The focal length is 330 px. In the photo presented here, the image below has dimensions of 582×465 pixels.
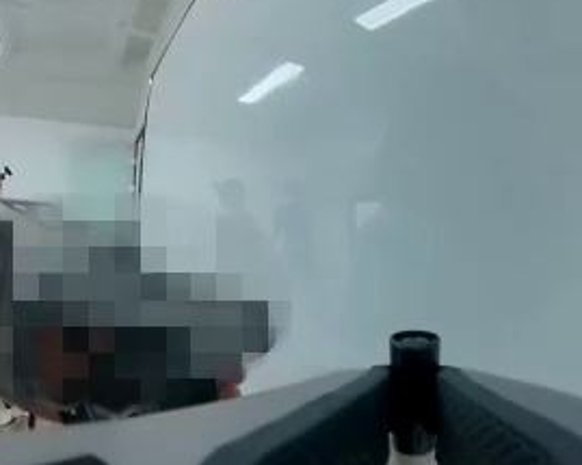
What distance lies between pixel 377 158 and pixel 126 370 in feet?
0.581

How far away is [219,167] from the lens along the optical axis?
1.449ft

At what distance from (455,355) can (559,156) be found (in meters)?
0.114

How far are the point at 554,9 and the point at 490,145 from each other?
2.91 inches

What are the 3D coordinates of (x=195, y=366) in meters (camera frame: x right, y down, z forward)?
(-0.045, 0.059, 0.150)

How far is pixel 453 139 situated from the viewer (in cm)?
14.8

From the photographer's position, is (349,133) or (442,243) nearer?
(442,243)

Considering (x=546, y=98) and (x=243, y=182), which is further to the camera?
(x=243, y=182)

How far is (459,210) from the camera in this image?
14.7 cm

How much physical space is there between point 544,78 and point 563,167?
4.3 cm

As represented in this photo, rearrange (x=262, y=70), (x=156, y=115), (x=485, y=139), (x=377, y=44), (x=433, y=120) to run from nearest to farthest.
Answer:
(x=485, y=139) < (x=433, y=120) < (x=377, y=44) < (x=262, y=70) < (x=156, y=115)

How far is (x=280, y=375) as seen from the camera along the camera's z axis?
32.1cm

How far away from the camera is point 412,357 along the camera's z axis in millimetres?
99

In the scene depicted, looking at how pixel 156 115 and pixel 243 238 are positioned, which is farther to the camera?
pixel 156 115

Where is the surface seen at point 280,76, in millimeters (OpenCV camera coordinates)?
(-17, -149, 307)

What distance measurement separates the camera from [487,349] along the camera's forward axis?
0.135m

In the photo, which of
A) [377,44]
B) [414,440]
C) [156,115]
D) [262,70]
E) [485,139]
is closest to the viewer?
[414,440]

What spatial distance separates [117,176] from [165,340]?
4.807 m

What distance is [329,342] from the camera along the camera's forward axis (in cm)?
24.7

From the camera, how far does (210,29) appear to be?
0.525 meters

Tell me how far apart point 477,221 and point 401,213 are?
0.050 m

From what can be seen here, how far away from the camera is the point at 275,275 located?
0.315 m

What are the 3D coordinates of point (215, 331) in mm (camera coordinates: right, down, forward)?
(-34, 43, 148)
